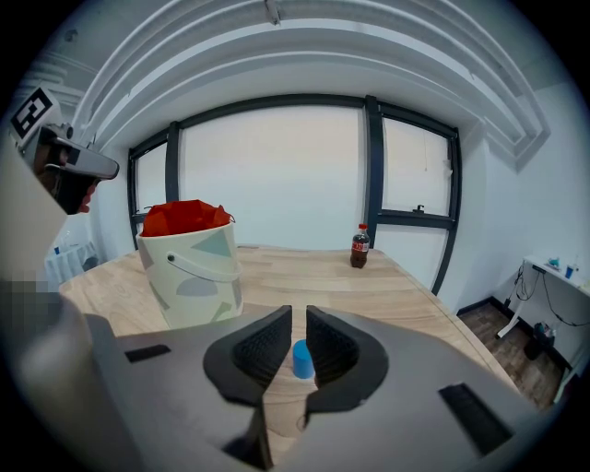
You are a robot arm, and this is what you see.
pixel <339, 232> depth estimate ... 103.7 cm
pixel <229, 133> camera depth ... 90.3 cm
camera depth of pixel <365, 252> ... 45.9 cm
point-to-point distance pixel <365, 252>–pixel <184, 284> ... 49.9 cm
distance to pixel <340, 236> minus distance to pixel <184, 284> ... 88.1 cm
